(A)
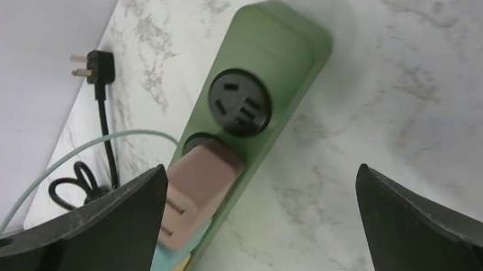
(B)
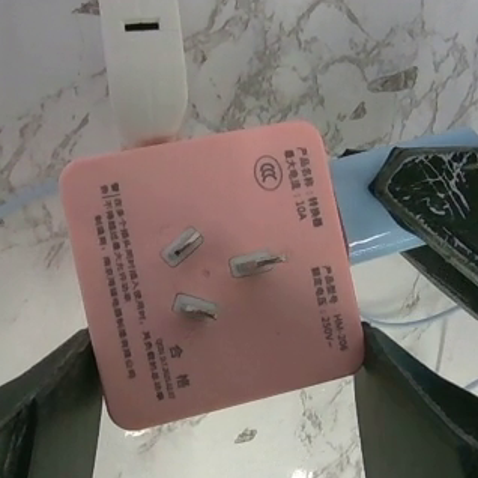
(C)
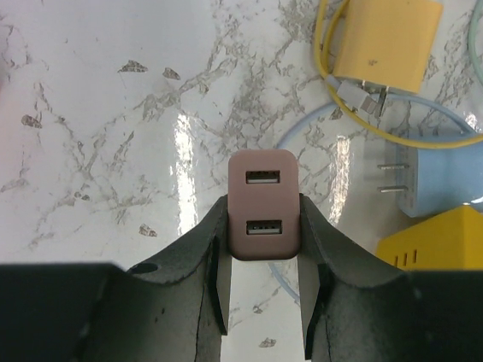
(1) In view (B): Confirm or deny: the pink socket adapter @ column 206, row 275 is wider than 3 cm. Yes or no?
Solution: yes
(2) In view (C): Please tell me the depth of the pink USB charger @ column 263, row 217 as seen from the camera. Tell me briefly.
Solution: Estimated at 12.2 cm.
